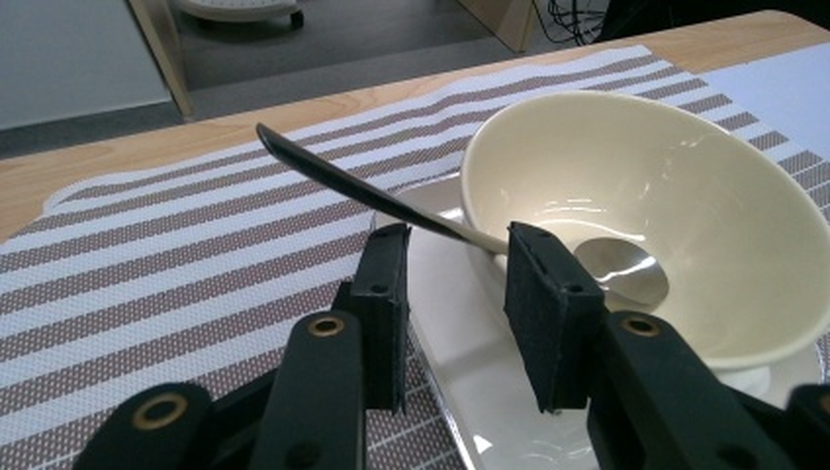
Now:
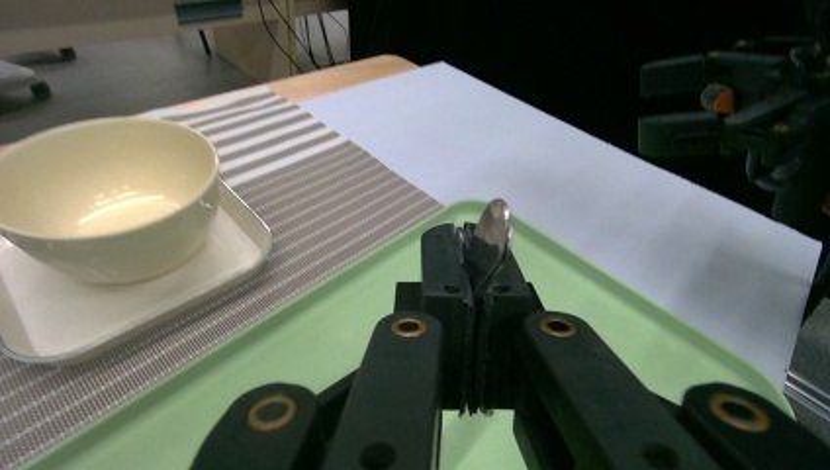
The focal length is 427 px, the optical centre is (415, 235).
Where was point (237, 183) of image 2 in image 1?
hidden
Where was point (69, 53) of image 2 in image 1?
out of view
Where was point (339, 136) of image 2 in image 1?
[785, 139]
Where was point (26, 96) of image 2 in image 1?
[286, 24]
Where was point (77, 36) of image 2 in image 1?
out of view
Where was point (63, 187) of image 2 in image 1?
[507, 187]
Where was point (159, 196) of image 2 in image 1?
[599, 210]
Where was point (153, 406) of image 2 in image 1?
out of view
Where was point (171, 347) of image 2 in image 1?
out of view
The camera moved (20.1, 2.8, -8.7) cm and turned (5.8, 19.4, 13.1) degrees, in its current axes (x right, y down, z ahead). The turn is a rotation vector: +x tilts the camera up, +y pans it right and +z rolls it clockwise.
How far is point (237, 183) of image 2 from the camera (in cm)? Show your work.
Same point in image 1: hidden, so can't triangulate
Depth ≈ 36.2 cm
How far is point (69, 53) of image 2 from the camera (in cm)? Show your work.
Same point in image 1: out of view, so can't triangulate
Depth ≈ 170.0 cm
